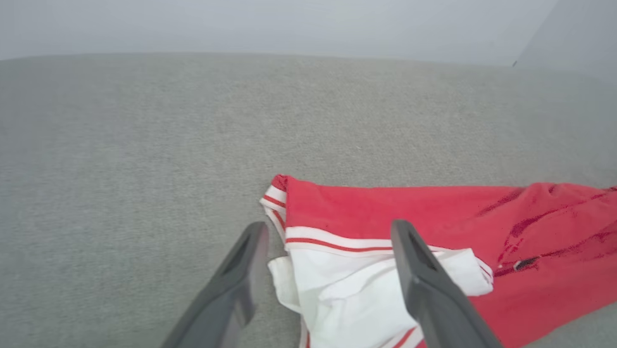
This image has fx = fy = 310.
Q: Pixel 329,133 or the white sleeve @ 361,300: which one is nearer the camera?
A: the white sleeve @ 361,300
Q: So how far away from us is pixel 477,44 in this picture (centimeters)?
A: roughly 66.6 cm
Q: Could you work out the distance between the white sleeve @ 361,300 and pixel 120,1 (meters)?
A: roughly 0.538 m
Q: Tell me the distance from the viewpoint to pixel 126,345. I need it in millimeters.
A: roughly 208 mm
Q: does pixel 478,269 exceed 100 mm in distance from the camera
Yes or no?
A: yes
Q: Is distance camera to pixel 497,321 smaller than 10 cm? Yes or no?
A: no
